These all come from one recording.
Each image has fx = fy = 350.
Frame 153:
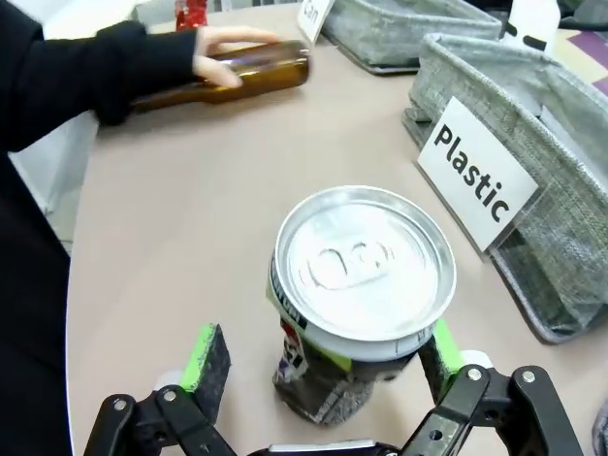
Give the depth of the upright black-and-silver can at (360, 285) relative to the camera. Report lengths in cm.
9.5
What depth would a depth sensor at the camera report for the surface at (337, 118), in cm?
35.8
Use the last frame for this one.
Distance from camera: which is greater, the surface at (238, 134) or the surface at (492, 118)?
surface at (238, 134)
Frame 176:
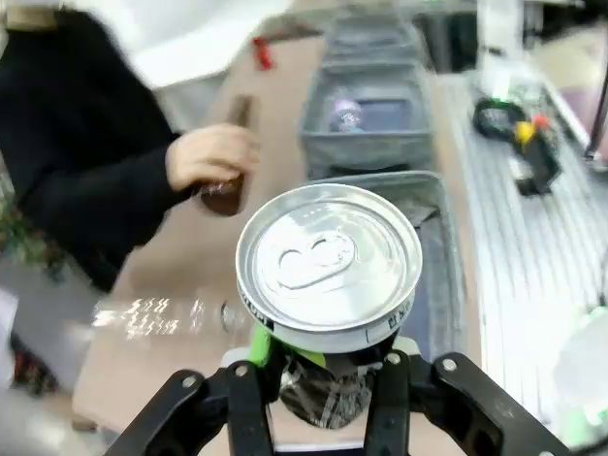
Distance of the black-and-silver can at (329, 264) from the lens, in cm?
10.4
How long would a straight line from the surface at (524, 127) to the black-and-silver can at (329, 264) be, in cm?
82.7
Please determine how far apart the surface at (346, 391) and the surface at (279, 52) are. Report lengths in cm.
112.5
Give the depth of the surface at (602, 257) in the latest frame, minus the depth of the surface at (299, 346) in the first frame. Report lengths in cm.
37.0
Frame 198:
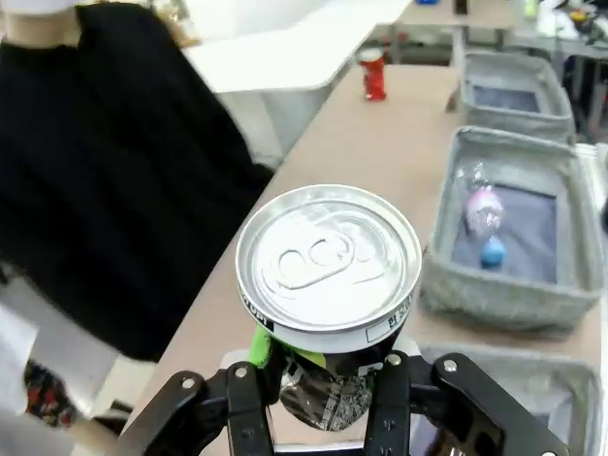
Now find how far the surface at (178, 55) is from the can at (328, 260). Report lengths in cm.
48.8
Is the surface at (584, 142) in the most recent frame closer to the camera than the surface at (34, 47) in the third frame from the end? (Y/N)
N
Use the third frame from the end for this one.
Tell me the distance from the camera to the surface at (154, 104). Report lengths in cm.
36.6
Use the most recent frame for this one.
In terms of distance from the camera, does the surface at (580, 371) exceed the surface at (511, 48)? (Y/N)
N
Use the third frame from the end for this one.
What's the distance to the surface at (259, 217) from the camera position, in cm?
27.6
